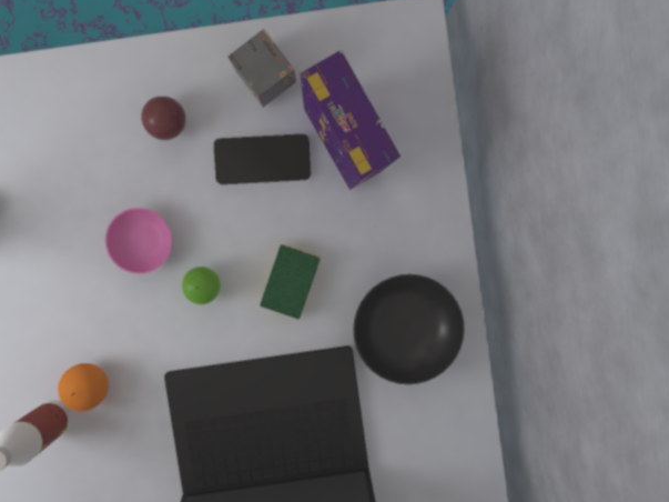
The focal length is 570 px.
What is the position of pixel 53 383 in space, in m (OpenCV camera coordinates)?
(-0.456, 0.215, 0.912)

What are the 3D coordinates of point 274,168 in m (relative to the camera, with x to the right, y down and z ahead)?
(-0.095, -0.131, 0.898)

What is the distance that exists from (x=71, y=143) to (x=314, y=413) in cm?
58.0

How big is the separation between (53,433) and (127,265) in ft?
0.901

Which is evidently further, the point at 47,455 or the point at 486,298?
the point at 486,298

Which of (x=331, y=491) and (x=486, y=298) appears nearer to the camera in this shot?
(x=331, y=491)

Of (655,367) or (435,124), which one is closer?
(655,367)

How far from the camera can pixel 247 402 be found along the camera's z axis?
91.1 centimetres

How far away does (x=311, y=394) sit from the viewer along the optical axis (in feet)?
2.999

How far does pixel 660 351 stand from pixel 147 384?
2.405ft

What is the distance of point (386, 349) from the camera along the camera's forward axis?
0.920 m

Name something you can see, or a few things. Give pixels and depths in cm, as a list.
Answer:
- sponge (290,281): 88.8 cm
- bottle (29,435): 79.3 cm
- phone (262,159): 89.7 cm
- box (263,68): 82.4 cm

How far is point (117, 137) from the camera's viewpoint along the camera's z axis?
89.6 cm

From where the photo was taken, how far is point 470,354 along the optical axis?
931 millimetres

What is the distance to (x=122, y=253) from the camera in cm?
89.5

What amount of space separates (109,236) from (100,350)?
189 millimetres

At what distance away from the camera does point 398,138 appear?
2.986 feet

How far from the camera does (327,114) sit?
2.256 ft
